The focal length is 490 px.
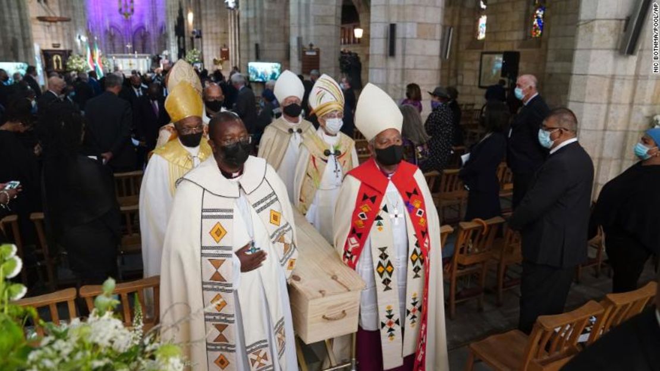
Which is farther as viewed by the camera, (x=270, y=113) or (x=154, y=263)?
(x=270, y=113)

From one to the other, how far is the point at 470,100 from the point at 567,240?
14.3 meters

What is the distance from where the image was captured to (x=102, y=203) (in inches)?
135

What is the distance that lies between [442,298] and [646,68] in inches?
167

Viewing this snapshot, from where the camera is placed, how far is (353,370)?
3354mm

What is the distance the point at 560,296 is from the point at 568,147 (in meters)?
1.11

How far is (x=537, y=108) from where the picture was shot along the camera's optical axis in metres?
5.56

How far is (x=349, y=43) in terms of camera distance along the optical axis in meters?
23.6

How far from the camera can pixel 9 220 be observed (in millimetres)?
4172

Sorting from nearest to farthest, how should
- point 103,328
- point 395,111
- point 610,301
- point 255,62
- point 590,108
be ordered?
point 103,328, point 610,301, point 395,111, point 590,108, point 255,62

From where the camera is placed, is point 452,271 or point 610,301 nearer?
point 610,301

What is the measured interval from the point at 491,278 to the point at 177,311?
3726 mm

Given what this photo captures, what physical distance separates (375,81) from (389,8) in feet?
4.48

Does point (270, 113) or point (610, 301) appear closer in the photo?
point (610, 301)

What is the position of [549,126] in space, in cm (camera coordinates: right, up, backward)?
(156, 42, -347)

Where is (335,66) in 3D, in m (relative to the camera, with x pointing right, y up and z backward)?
(0.14, 3.40, -13.98)

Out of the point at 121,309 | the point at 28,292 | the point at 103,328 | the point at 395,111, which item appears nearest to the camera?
the point at 103,328

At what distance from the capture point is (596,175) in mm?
6145

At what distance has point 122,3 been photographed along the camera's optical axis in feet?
145

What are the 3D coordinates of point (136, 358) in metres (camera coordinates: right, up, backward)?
(-0.50, -0.45, -1.26)

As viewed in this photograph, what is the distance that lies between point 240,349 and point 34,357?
1935 mm

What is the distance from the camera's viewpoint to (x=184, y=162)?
3.72 m

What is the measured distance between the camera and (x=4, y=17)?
53.1ft
